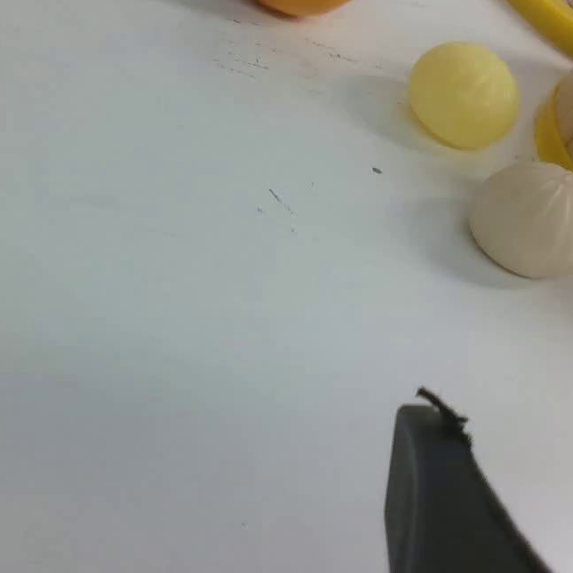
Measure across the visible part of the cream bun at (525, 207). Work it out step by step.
Real size ≈ 4.9 cm
Edges: (498, 171), (572, 269)
Size in pixels = √((572 − 498)² + (269 − 171)²) = 123 px
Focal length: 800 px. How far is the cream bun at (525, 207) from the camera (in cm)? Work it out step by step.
Distance from the camera = focal length × real size / size in pixels = 800 × 4.9 / 123 = 31.9 cm
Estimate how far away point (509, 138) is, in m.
0.41
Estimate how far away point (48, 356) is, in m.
0.23
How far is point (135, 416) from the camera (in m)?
0.23
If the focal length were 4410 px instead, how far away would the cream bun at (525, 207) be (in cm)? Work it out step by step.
Distance from the camera = focal length × real size / size in pixels = 4410 × 4.9 / 123 = 175.7 cm
